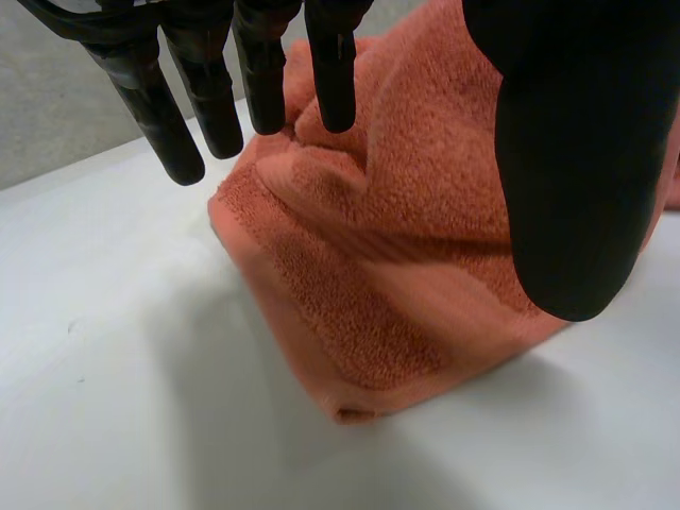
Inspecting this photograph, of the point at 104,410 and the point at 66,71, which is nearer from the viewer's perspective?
the point at 104,410

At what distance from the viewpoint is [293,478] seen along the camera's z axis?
0.620 feet

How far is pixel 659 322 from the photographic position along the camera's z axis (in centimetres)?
22.5

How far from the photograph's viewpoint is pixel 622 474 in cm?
17.1

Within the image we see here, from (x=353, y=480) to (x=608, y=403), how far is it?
0.125 m

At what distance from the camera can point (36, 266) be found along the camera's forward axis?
0.344 m

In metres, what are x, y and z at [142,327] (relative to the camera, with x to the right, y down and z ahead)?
(-0.131, 0.046, 0.274)

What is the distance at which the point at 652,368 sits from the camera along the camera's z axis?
0.676ft

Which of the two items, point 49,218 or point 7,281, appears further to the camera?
point 49,218

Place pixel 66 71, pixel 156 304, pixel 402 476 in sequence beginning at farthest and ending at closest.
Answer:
pixel 66 71 → pixel 156 304 → pixel 402 476

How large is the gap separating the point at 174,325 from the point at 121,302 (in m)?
0.055

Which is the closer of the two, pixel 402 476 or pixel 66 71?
pixel 402 476

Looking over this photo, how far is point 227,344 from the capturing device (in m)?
0.256

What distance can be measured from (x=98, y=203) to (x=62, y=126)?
0.264 metres

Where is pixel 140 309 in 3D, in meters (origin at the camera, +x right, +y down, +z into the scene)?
(-0.139, 0.035, 0.288)

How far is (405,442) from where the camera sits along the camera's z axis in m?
0.194

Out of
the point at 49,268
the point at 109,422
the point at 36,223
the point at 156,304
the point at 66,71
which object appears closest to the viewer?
the point at 109,422

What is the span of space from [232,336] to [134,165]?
12.92 inches

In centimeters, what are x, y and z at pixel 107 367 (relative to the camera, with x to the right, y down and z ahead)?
(-14.1, 6.6, 25.1)

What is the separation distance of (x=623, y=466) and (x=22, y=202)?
570mm

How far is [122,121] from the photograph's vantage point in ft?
2.089

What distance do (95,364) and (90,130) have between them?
49.8 cm

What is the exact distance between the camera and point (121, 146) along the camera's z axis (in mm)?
637
